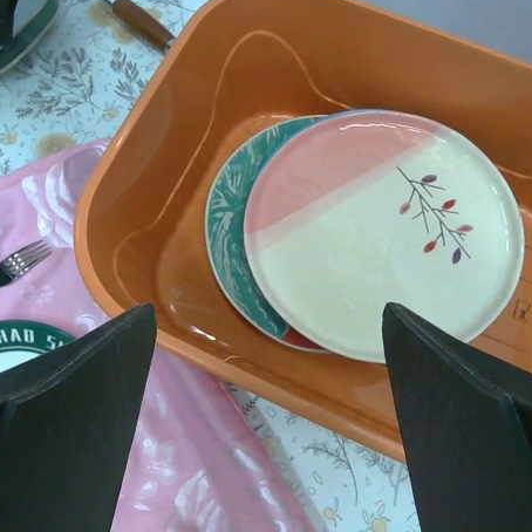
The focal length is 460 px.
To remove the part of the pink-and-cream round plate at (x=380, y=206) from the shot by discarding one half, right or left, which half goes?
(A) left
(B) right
(B) right
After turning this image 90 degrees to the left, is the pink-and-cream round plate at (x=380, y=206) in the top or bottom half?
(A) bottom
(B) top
(B) top
